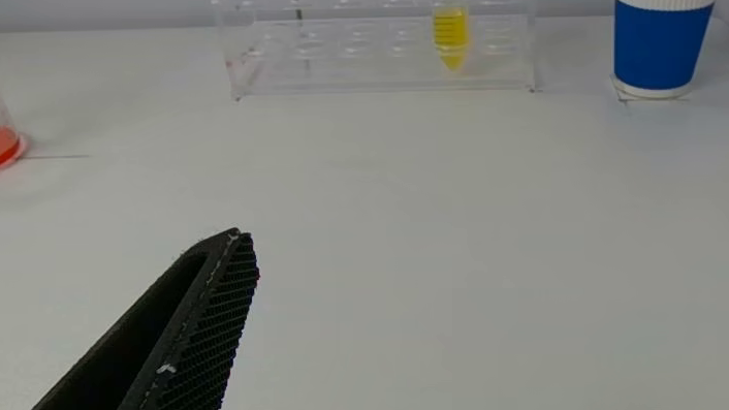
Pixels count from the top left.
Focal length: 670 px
[request] Of the two, pixel (584, 323) and the yellow-pigment tube seen at (449, 21), which one is farther back? Format: JSON
[reply] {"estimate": "yellow-pigment tube seen at (449, 21)"}
[request] How far does the camera sit from the paper cup seen at (662, 21)? In m, please. Round it. Format: JSON
[reply] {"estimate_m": 0.45}
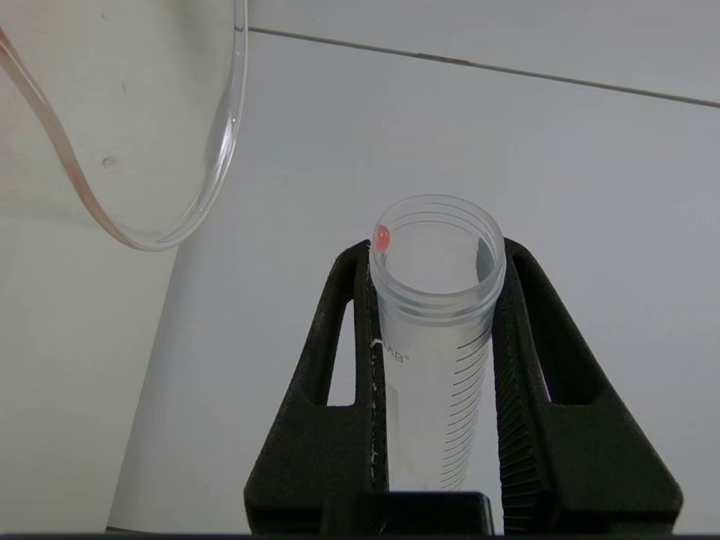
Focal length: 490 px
[request] Of the two, pixel (122, 319) and pixel (253, 337), which one is farther back? Format: JSON
[reply] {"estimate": "pixel (253, 337)"}
[request] How far does the camera sit from pixel (124, 79)? In m, please. Round it. Format: JSON
[reply] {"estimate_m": 0.26}
